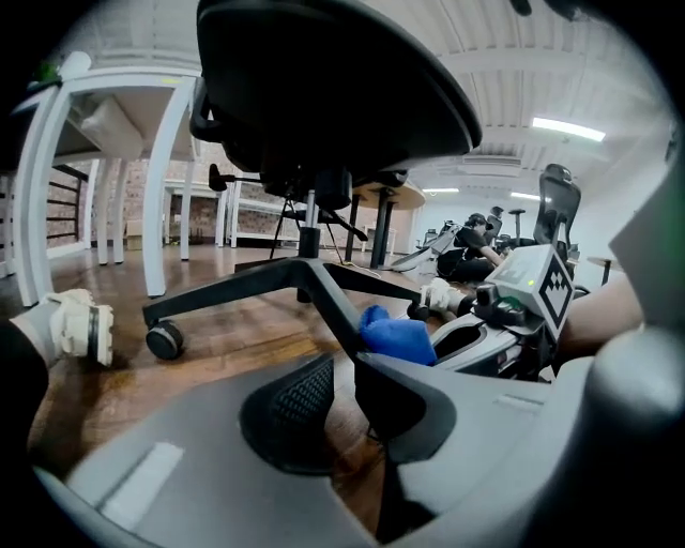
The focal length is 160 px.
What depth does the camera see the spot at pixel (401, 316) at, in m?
It's about 0.516 meters away.
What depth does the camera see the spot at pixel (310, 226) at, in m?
I'd say 0.356 meters.
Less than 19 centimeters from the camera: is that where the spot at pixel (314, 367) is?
yes
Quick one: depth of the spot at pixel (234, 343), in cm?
Looks like 27.4 centimeters.
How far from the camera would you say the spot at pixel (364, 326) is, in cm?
That's 16.0 centimeters.
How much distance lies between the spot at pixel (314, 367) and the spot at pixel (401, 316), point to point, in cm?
About 48.9 centimeters.
